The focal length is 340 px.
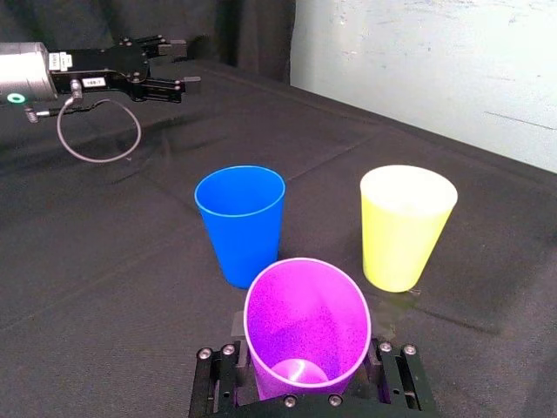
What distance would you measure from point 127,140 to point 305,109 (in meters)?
0.28

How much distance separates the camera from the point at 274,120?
0.54 meters

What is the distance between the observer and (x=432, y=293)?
26.5cm

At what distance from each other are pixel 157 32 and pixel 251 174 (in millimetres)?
697

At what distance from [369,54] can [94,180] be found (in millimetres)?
681

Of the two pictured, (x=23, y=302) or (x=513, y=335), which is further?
(x=23, y=302)

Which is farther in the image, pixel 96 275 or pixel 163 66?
pixel 163 66

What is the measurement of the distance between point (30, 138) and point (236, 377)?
547mm

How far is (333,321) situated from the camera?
181 millimetres

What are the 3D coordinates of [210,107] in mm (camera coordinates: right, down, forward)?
(-124, -185, 591)

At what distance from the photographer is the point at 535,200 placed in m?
0.35

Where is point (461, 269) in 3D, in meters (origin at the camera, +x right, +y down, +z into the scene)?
(0.150, 0.046, 0.284)

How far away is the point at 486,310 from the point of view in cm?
25.2

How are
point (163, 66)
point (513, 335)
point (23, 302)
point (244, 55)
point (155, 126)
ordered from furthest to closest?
point (244, 55), point (163, 66), point (155, 126), point (23, 302), point (513, 335)

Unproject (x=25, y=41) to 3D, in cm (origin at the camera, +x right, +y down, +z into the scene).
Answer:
(-49.7, -33.6, 66.0)

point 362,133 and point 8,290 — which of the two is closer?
point 8,290

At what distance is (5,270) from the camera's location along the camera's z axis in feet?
0.98

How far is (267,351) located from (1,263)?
10.67 inches

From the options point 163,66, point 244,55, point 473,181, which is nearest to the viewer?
point 473,181

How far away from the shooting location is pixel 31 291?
279mm

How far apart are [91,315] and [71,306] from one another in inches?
0.86

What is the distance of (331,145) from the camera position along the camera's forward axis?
1.526 feet

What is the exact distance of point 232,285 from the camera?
27.7 cm
